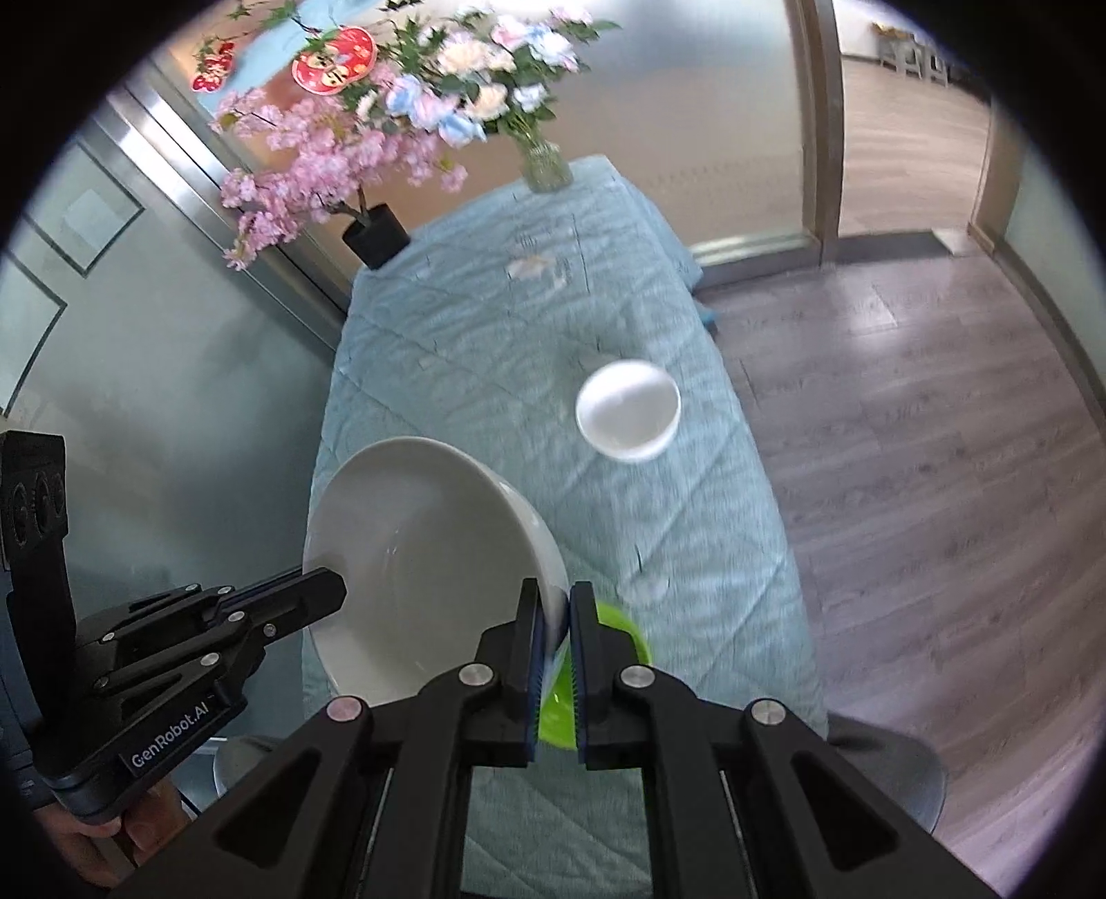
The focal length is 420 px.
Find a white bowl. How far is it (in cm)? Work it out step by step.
Position in the image: (628, 407)
Edges: (576, 411), (680, 411)
Apparent size = 680 - 576 = 104 px
Actual size: about 10.0 cm
Depth = focal length * actual size / apparent size = 420 * 10.0 / 104 = 40.4 cm
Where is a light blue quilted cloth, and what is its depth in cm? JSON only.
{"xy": [474, 357], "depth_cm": 56.2}
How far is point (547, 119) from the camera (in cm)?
57.9
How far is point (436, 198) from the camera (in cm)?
79.6
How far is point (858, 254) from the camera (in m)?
0.949
